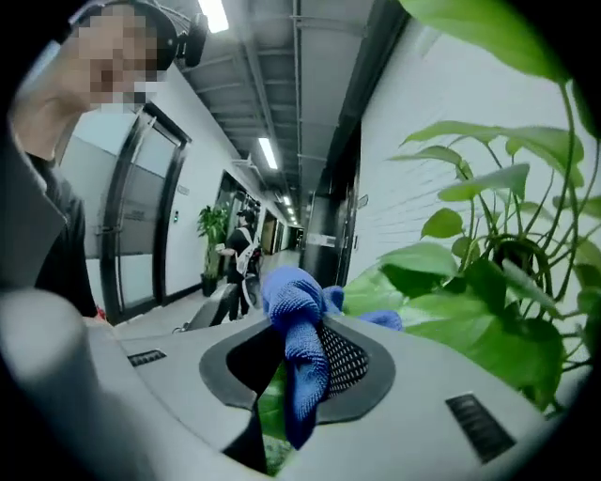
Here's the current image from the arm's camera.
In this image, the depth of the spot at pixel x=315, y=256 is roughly 3.69 m.
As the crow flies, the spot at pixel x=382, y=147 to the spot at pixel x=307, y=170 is 2.48 m.
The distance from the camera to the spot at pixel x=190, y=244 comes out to 2.42 m.
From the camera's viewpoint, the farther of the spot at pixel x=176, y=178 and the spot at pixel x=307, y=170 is the spot at pixel x=307, y=170.
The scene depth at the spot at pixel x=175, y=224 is 1.99 m.
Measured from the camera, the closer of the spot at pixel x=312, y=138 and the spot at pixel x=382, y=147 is the spot at pixel x=382, y=147.
